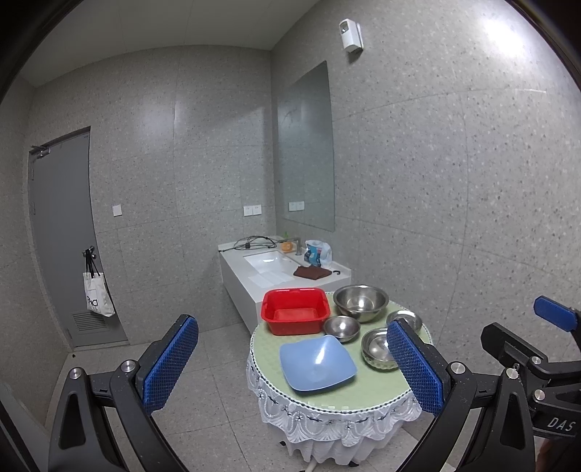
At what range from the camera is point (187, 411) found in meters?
1.143

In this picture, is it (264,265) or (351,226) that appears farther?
(264,265)

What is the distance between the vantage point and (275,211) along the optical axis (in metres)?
2.225

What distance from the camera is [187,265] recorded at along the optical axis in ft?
6.374

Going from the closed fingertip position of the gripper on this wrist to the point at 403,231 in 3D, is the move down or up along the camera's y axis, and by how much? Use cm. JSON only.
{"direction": "up", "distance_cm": 13.2}

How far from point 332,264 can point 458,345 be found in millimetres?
938

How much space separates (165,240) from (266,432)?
1736 mm

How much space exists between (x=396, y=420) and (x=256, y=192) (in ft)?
6.739

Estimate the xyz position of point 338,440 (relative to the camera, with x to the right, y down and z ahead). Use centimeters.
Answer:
(13.0, 49.9, 42.9)

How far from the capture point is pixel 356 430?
1.314 ft

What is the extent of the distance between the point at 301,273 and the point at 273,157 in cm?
130.3

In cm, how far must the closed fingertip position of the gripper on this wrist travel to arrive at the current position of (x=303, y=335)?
61.2

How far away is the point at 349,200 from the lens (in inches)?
47.97

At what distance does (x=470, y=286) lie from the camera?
639 mm

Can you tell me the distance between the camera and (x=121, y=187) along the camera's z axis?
1.492m

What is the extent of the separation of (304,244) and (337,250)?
45.1 centimetres

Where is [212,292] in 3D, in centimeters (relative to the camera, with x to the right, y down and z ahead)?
(-77.2, 40.1, 211.9)

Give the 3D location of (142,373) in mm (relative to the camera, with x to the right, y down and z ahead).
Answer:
(-58, 47, 64)

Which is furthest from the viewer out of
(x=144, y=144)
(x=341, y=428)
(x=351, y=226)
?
(x=144, y=144)

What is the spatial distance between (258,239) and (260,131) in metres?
1.075

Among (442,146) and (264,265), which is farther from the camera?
(264,265)

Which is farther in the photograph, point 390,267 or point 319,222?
point 319,222

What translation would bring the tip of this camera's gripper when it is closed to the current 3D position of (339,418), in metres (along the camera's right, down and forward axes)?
(0.113, 0.344, 0.270)

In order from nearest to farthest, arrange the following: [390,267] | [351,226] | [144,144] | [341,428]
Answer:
[341,428]
[390,267]
[351,226]
[144,144]

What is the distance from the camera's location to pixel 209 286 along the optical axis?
2088mm

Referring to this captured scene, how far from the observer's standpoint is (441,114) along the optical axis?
583 millimetres

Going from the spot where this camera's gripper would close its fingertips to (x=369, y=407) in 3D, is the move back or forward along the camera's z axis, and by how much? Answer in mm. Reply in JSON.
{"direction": "forward", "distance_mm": 270}
